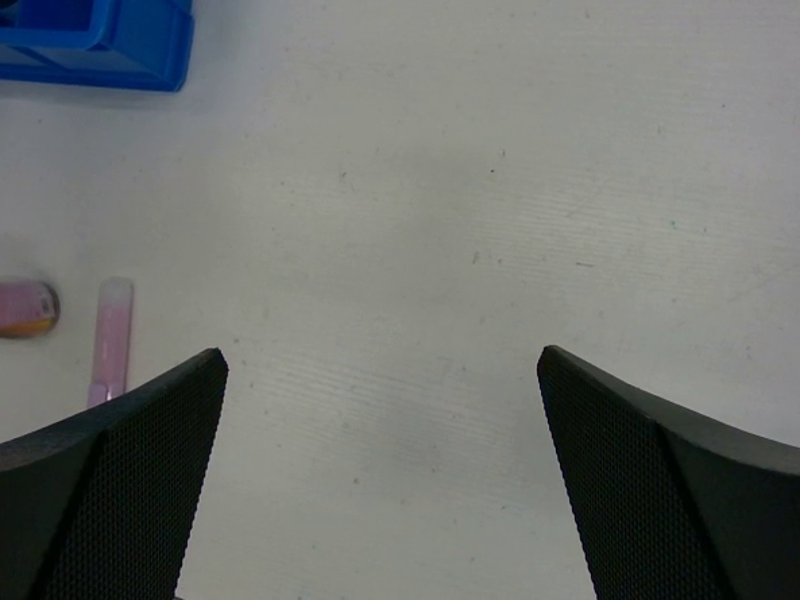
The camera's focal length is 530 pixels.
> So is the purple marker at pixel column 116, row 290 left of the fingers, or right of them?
Left.
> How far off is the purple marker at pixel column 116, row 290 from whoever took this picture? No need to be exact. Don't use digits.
Thirty-eight centimetres.
